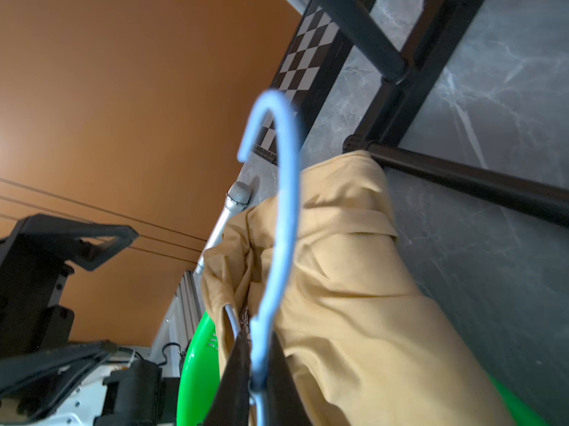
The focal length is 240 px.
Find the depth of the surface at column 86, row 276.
The depth is 55.5 centimetres.
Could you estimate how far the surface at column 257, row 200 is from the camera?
Looks like 48.2 centimetres.
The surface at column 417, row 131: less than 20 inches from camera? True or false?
true
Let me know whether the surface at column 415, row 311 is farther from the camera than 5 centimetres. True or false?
true
